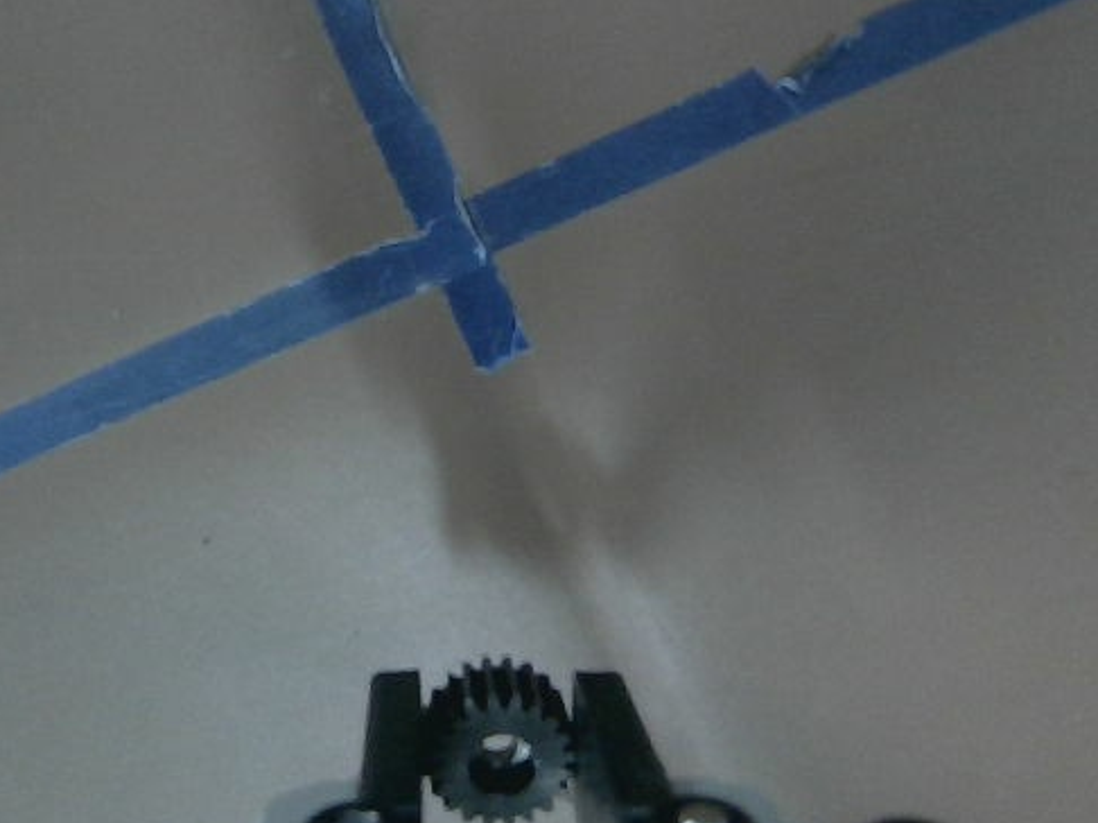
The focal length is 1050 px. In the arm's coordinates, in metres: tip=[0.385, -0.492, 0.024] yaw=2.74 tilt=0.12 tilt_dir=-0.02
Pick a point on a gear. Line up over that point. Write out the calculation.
Gear: at (498, 731)
Spot straight below the gripper: (497, 738)
Gap right in the picture ≈ 0.001 m
Gap up in the picture ≈ 0.009 m
Picture right, in the arm's axes = (cos(yaw), sin(yaw)) = (cos(2.74), sin(2.74)) = (-0.920, 0.391)
Picture up, in the arm's axes = (-sin(yaw), cos(yaw)) = (-0.391, -0.920)
Move = gap right * picture right + gap up * picture up = 0.001 * (-0.920, 0.391) + 0.009 * (-0.391, -0.920) = (-0.004, -0.008) m
Target = tip + move = (0.385, -0.492) + (-0.004, -0.008) = (0.381, -0.500) m
Length of the move = sqrt((-0.004)^2 + (-0.008)^2) = 0.009 m
Already lined up (within 0.02 m)? 0.009 < 0.02, so yes
